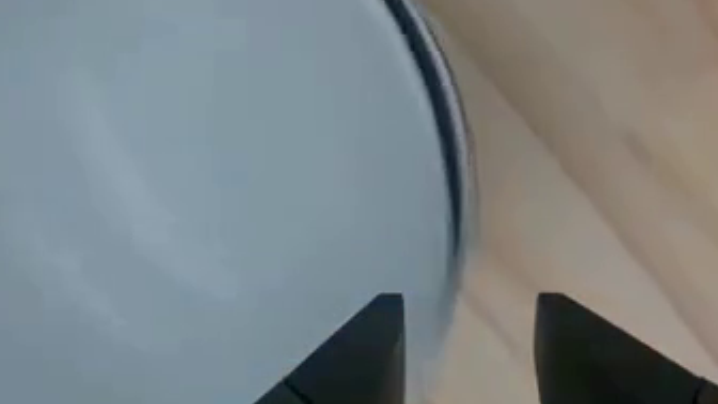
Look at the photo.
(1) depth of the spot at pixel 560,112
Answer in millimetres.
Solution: 237mm.
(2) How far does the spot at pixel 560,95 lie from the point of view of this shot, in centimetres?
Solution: 23.6cm.
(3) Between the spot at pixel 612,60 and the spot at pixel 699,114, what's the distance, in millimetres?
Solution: 35mm.
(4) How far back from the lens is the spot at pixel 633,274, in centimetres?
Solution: 24.1cm.
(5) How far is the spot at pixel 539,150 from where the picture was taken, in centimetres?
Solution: 24.1cm.
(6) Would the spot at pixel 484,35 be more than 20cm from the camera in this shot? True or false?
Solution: True.
